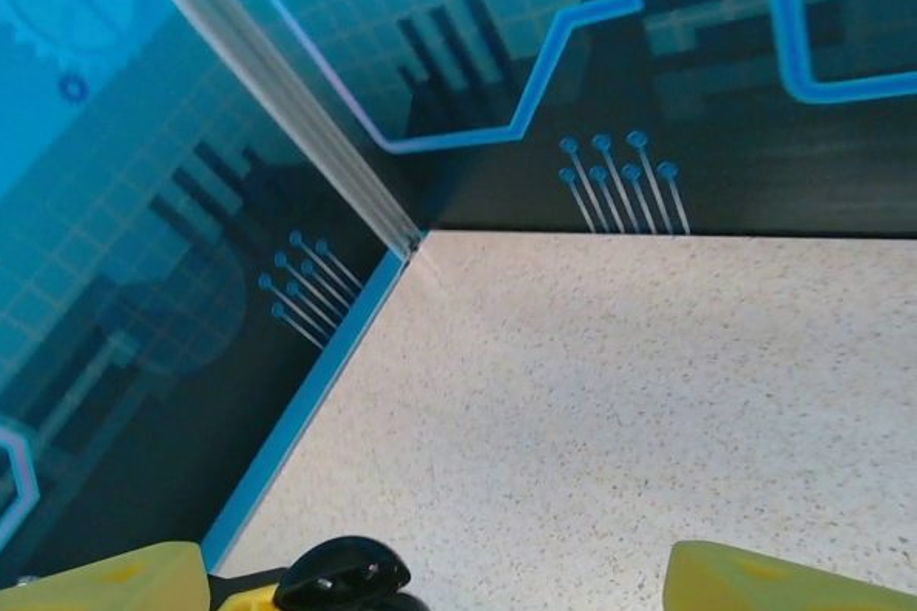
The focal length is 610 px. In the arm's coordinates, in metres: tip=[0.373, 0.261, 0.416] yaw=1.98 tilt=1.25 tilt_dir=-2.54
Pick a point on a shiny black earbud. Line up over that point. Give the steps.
Shiny black earbud: at (349, 568)
Spot straight below the gripper: below the picture
Offset right in the picture ≈ -0.075 m
Offset up in the picture ≈ 0.041 m
Picture right, in the arm's axes = (cos(yaw), sin(yaw)) = (cos(1.98), sin(1.98)) = (-0.398, 0.917)
Picture up, in the arm's axes = (-sin(yaw), cos(yaw)) = (-0.917, -0.398)
Move = offset right · picture right + offset up · picture up = -0.075 · (-0.398, 0.917) + 0.041 · (-0.917, -0.398) = (-0.008, -0.085) m
Target = tip + move = (0.373, 0.261) + (-0.008, -0.085) = (0.365, 0.176) m
Distance to move = √((-0.008)² + (-0.085)²) = 0.085 m
Lined up already (within 0.02 m)? 0.085 ≥ 0.02, so no
